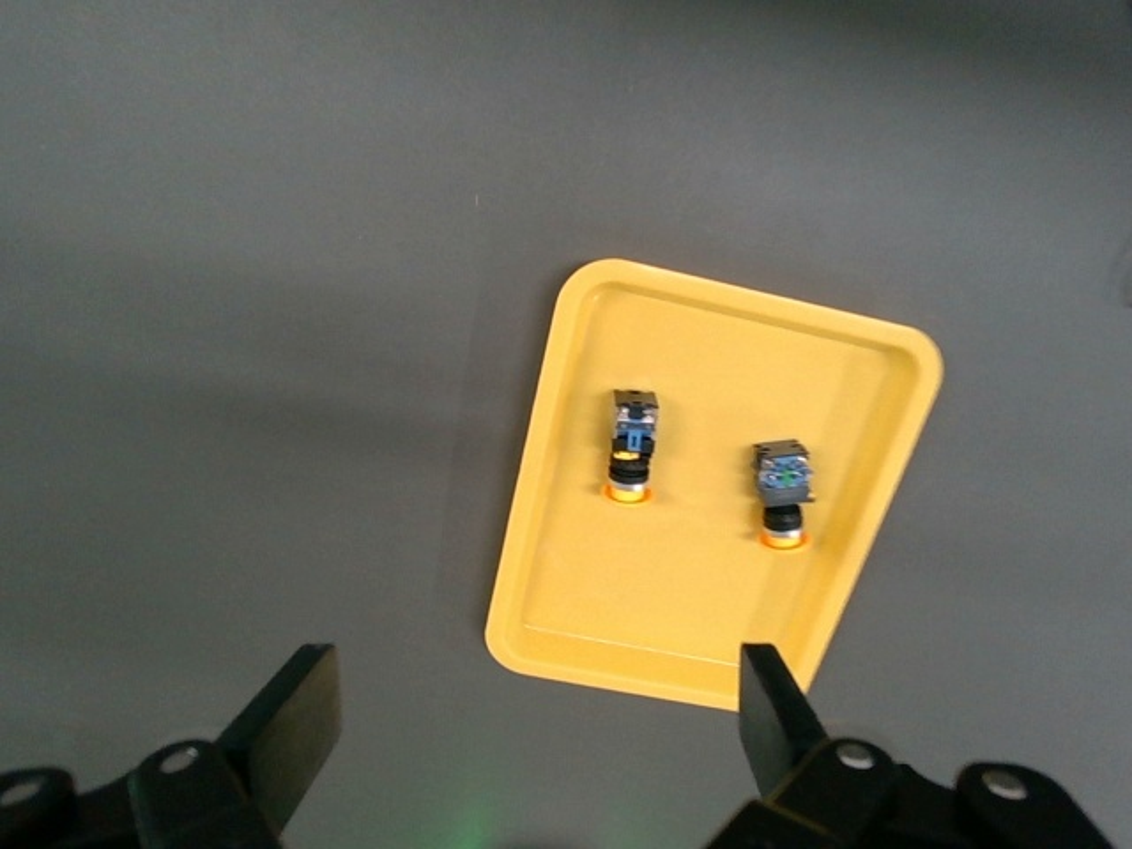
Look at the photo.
Measured across, the yellow tray comes to 0.265 metres.
Measured from the camera, the yellow tray is 0.556 metres away.
